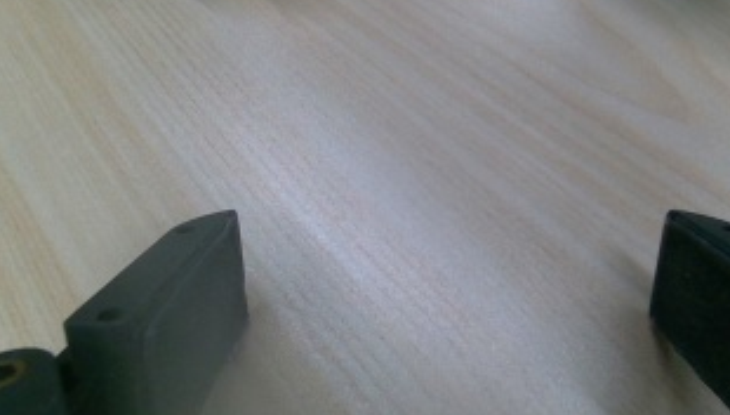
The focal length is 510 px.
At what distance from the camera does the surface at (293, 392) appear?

0.099 m

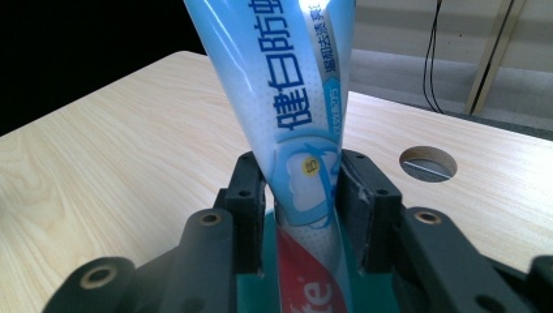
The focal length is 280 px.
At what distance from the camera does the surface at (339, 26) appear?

0.075 m

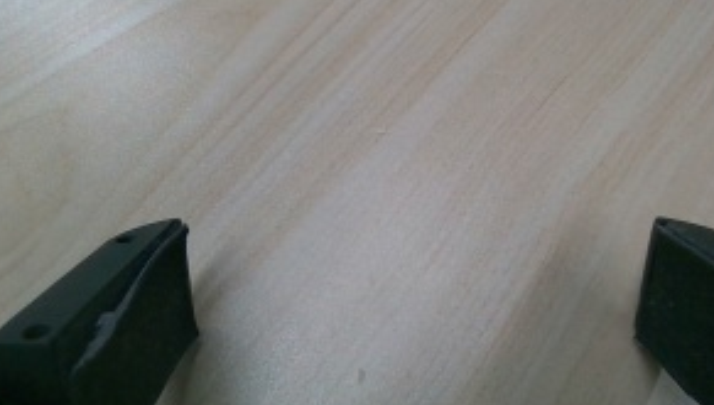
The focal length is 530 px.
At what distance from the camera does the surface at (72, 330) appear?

0.061 m

